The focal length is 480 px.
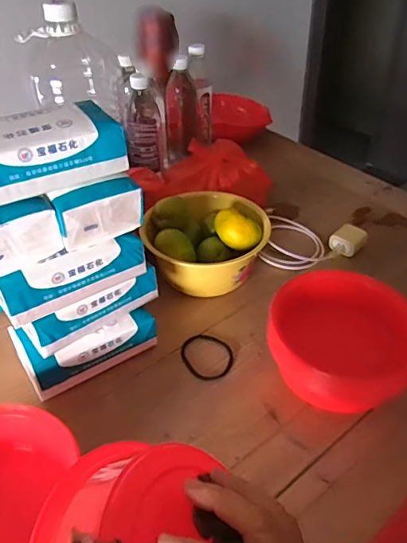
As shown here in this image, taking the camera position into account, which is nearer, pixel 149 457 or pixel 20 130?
pixel 149 457

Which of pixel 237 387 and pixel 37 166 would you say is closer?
pixel 37 166

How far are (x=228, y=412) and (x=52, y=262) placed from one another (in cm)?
26.3

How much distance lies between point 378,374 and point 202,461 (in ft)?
0.899

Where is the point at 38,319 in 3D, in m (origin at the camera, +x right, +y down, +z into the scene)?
(-0.177, 0.052, 0.511)

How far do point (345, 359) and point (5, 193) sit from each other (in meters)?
0.400

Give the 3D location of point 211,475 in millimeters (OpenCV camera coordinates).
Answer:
(5, 138, 326)

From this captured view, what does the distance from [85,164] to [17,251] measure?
10.9 cm

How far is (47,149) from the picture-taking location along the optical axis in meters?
0.450

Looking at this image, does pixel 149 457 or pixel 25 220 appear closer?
pixel 149 457

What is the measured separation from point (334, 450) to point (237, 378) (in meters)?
0.137

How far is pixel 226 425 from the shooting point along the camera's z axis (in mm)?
547

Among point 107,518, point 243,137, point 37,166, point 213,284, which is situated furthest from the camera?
point 243,137

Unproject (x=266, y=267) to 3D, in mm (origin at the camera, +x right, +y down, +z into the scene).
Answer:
(97, -6, 741)

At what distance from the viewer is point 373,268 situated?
0.751m

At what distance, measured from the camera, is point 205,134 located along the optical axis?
0.973 metres

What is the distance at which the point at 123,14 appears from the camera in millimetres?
1609

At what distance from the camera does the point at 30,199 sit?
1.557 feet

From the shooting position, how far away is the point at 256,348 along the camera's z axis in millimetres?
631

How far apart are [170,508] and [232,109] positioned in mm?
964

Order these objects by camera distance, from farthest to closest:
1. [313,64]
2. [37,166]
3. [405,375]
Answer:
[313,64] → [405,375] → [37,166]

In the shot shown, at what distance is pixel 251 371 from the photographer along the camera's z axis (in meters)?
0.600

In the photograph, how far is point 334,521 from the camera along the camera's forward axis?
1.570 feet
